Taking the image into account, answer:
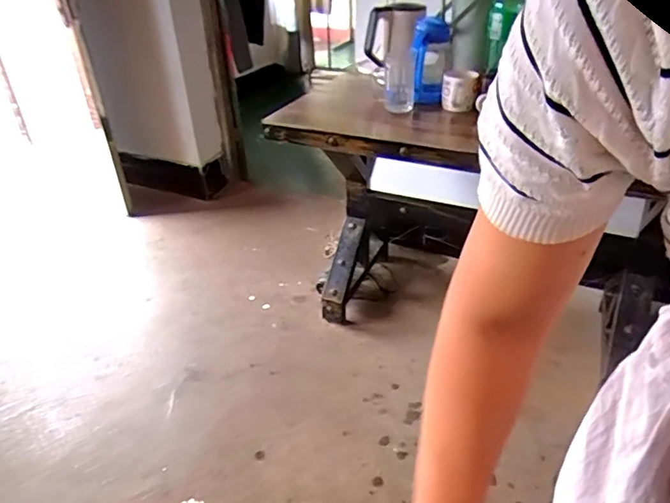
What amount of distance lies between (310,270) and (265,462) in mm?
895

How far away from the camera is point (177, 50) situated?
1925mm

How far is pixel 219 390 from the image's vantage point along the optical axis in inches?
58.65

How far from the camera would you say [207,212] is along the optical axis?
7.990 feet

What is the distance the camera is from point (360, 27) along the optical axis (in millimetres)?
1661

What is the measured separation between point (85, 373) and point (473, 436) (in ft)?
4.92

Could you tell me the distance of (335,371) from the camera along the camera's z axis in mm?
1548

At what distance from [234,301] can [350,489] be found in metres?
0.86

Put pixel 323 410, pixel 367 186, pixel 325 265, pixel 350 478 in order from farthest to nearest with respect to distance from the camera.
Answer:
pixel 325 265 → pixel 367 186 → pixel 323 410 → pixel 350 478

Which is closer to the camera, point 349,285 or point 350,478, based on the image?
point 350,478

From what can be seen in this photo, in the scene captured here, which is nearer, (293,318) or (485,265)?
(485,265)

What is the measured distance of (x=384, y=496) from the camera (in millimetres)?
1195

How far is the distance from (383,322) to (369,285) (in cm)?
21.2

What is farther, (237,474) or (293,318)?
(293,318)

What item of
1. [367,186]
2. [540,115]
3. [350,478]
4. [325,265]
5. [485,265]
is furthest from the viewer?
[325,265]

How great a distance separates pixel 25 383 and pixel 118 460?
459 mm

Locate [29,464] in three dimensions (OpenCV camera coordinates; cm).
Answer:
(-80.8, 56.3, 130.0)

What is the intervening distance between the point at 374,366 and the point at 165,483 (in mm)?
670

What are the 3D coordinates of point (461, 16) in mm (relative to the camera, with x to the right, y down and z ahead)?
(364, -673, 1410)

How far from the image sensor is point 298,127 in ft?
4.33

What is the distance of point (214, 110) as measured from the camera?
229.9 centimetres

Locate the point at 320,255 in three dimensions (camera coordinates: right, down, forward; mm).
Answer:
(-64, 18, 2097)

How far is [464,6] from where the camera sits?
4.667 ft
